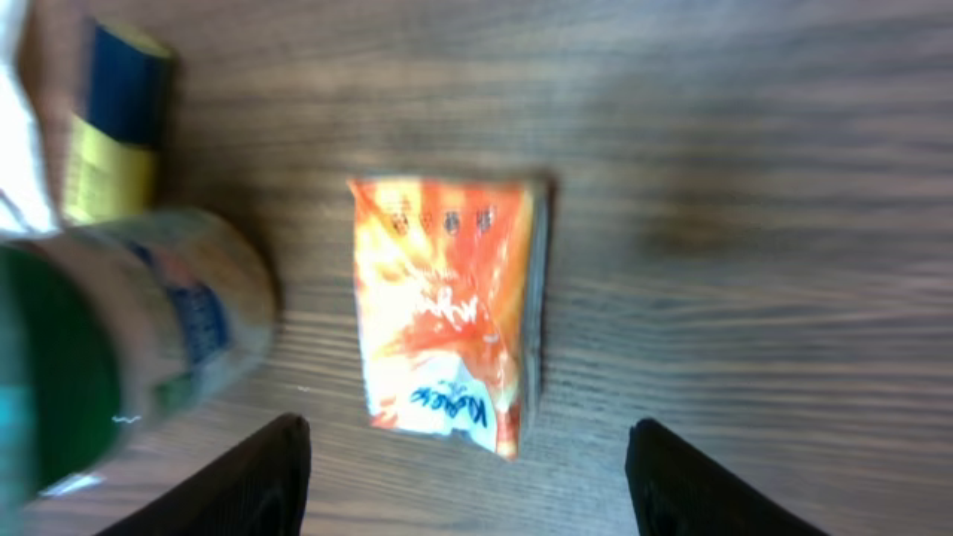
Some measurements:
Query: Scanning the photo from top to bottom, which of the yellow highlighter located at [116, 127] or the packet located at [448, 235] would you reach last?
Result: the packet
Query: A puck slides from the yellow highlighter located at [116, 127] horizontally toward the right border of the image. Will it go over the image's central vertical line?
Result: yes
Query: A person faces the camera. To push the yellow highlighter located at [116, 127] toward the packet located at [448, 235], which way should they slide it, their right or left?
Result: left
